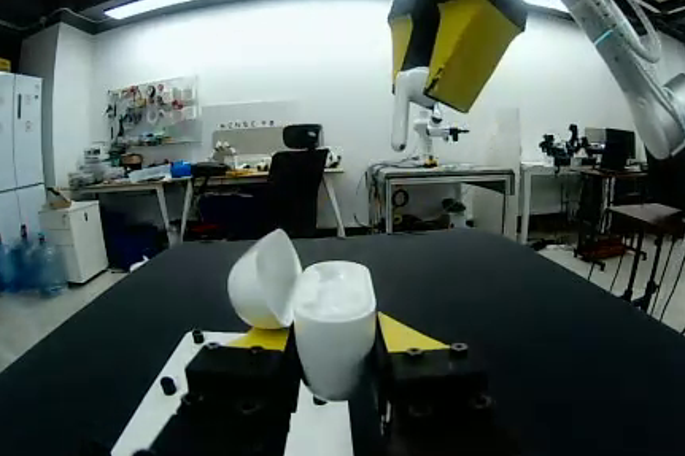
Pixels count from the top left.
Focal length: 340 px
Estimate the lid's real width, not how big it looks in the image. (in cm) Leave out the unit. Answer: 2
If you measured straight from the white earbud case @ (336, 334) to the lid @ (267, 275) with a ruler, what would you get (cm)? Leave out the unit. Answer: 3
